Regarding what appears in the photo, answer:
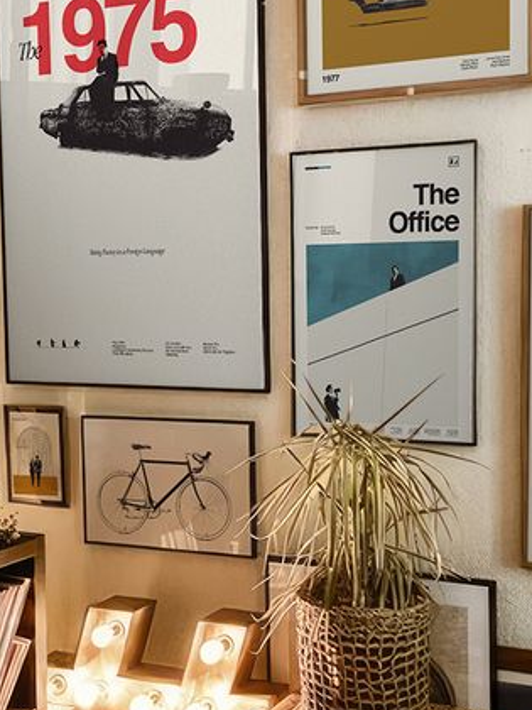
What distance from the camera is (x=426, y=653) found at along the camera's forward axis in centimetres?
229

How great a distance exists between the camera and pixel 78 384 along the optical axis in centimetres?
289

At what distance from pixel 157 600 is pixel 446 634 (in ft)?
2.38

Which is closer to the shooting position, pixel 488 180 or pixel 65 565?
pixel 488 180

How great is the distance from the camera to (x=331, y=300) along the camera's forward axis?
258 centimetres

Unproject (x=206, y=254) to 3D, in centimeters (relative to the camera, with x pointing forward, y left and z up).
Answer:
(271, 13, 22)

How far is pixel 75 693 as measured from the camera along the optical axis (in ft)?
9.19

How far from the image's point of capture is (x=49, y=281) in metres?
2.90

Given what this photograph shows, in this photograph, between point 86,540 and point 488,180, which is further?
point 86,540

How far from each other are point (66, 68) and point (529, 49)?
3.57 feet

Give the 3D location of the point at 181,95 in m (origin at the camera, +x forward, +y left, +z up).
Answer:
(2.72, 0.19, 0.57)

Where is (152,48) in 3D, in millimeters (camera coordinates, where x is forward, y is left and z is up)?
(2742, 253, 684)

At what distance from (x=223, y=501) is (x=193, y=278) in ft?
1.65

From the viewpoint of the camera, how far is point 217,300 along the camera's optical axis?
8.89ft

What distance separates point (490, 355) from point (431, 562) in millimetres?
444

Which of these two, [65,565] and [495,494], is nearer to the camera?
[495,494]

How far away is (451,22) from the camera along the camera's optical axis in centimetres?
243

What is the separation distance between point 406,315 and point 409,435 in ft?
0.81

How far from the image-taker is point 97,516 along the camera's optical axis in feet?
9.51

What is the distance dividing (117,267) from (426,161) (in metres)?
0.77

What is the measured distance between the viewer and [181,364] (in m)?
2.76
